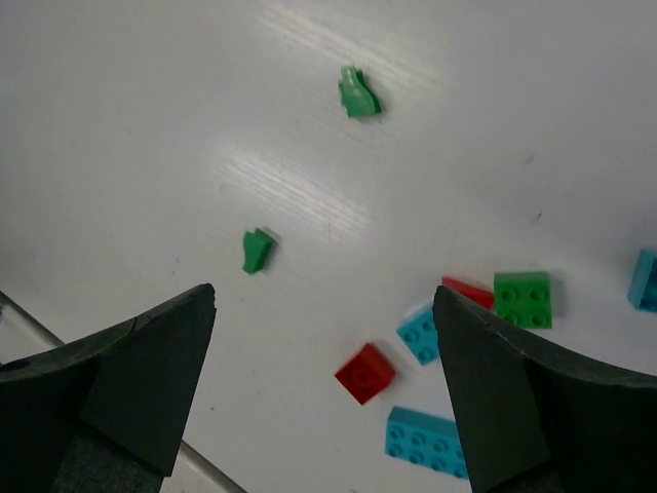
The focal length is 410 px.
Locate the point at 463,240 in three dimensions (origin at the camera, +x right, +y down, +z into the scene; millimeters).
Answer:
(85, -2, 270)

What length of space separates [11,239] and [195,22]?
360 millimetres

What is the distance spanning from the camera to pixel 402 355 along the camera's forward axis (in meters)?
0.31

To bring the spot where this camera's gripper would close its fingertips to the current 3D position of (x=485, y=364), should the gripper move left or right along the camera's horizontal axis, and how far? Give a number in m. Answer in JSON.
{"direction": "right", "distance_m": 0.041}

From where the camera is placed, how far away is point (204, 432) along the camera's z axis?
41.4 cm

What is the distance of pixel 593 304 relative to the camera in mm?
247

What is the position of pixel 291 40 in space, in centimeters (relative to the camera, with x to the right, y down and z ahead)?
(-3.2, -14.5, 28.6)

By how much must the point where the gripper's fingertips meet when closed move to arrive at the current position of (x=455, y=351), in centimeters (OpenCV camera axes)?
(4.1, 1.4, -2.8)

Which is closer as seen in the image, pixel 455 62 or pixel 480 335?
pixel 480 335

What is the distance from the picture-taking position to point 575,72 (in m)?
0.23

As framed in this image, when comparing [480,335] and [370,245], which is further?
[370,245]

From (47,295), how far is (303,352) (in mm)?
338

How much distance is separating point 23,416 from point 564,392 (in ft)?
0.27

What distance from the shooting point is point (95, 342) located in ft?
0.30

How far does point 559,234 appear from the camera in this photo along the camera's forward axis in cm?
24.6

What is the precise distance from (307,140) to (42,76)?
29.7 cm

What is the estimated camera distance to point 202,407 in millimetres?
406

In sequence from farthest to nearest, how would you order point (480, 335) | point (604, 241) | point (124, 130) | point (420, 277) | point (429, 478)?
point (124, 130) > point (429, 478) > point (420, 277) > point (604, 241) > point (480, 335)

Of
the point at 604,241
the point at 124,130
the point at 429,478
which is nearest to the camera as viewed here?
the point at 604,241

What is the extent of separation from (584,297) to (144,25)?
0.39m

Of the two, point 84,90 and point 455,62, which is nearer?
point 455,62

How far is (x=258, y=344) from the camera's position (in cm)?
35.9

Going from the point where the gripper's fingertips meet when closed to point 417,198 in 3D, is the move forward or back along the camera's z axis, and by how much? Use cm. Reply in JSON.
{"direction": "forward", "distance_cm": 12.6}

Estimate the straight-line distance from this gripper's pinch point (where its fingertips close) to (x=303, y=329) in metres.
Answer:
0.20

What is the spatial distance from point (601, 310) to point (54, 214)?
50.7cm

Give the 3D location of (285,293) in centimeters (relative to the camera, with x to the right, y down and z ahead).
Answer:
(-4.2, 4.1, 33.5)

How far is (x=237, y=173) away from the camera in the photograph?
32.8 cm
